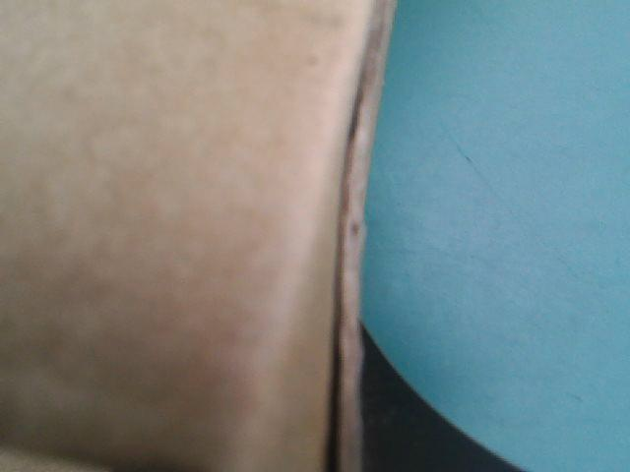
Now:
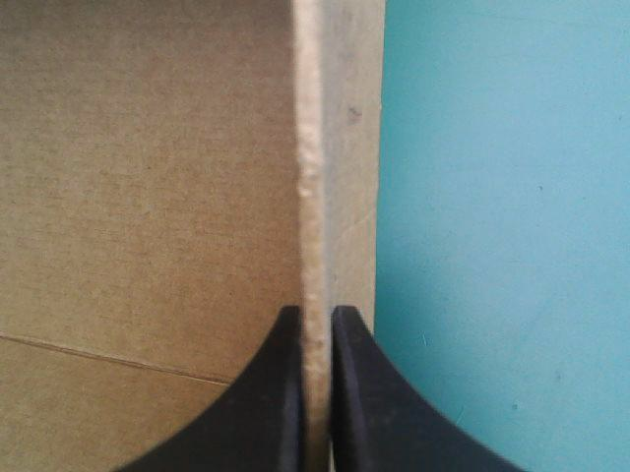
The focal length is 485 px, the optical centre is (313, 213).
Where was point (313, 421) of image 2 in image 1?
moved
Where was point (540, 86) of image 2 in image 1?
out of view
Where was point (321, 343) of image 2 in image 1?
moved
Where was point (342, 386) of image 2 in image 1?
on the gripper
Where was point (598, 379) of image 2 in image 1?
out of view
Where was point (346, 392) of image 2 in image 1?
on the gripper
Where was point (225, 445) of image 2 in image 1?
on the gripper
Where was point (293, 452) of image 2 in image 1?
on the gripper
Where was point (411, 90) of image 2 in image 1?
out of view
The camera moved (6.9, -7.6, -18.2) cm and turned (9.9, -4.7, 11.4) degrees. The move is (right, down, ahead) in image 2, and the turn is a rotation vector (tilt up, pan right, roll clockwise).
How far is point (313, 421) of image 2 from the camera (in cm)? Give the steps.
Same point in image 1: it moved, so can't triangulate
Estimated depth ≈ 9.9 cm
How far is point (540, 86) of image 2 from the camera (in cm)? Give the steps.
Same point in image 1: out of view, so can't triangulate
Estimated depth ≈ 41.2 cm
